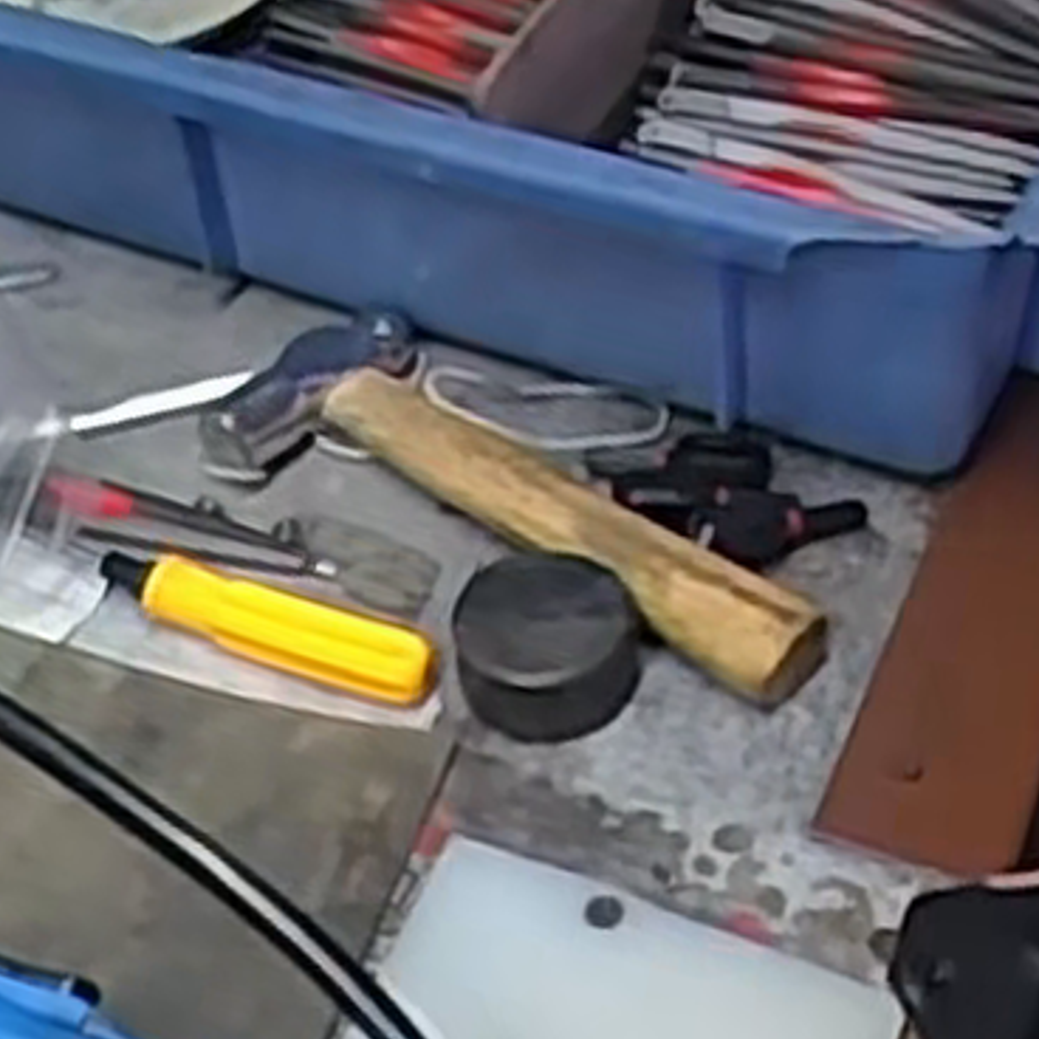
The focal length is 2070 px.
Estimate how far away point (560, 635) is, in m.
0.440
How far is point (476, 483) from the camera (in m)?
0.472
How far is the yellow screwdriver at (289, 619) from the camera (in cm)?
46.8
